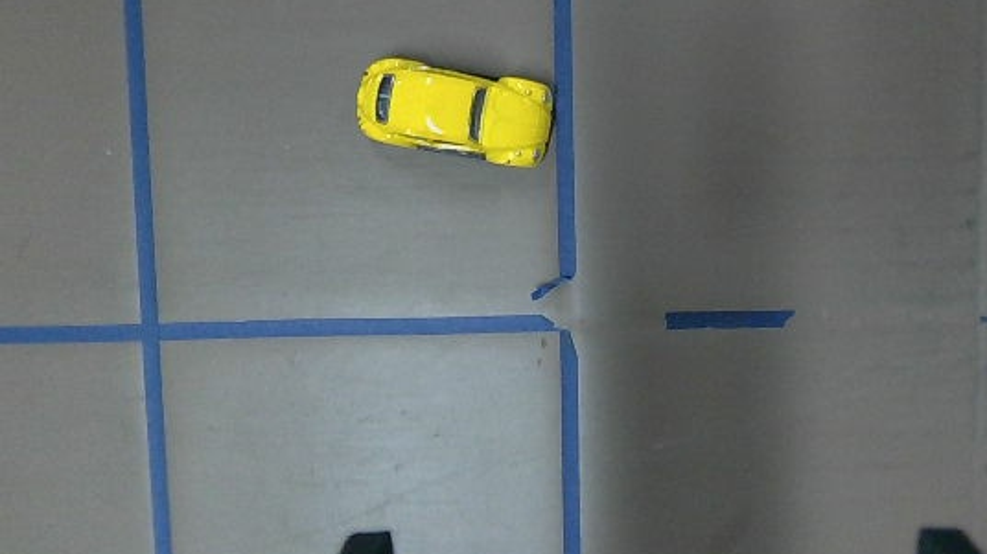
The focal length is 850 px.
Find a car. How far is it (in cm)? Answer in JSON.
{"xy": [415, 103], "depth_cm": 45.2}
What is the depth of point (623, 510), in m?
0.504
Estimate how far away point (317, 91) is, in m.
0.486
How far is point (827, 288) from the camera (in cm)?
49.5
